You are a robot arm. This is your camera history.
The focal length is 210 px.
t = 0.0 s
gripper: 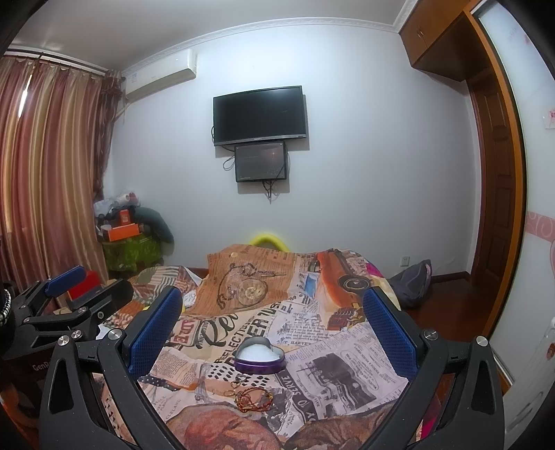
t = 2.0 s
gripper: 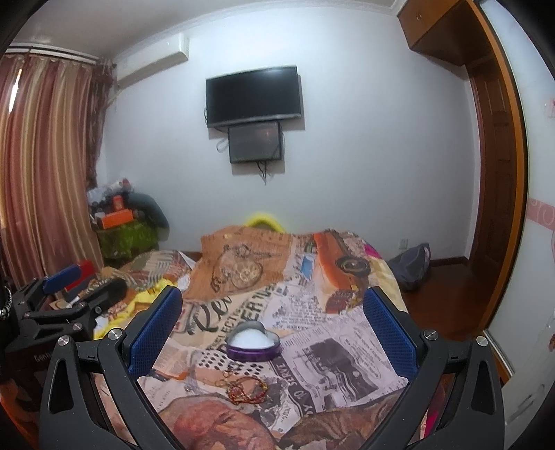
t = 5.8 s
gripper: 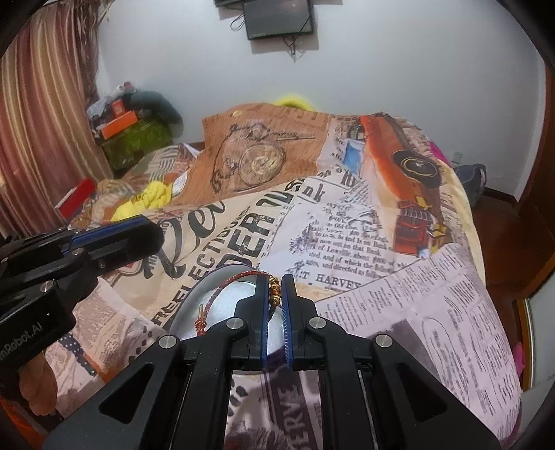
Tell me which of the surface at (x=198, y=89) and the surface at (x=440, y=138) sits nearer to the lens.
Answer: The surface at (x=440, y=138)
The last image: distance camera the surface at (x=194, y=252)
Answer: 0.27 metres
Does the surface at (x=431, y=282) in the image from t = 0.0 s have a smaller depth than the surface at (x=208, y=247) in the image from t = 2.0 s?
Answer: No
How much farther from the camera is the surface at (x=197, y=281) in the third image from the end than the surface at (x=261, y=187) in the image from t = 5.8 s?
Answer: 0.70 metres
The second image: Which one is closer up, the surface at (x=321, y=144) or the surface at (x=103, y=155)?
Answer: The surface at (x=321, y=144)
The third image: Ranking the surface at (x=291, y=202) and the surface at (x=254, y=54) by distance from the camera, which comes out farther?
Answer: The surface at (x=254, y=54)
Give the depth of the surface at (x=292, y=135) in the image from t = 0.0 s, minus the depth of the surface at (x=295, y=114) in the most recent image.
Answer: 0.82 metres
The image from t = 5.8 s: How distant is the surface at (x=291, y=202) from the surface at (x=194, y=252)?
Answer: 0.15 metres
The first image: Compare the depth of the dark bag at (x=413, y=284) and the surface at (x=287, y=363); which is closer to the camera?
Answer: The surface at (x=287, y=363)
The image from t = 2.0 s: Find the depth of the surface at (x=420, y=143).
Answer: 1.34 metres
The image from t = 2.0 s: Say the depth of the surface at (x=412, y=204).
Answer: 1.50 metres
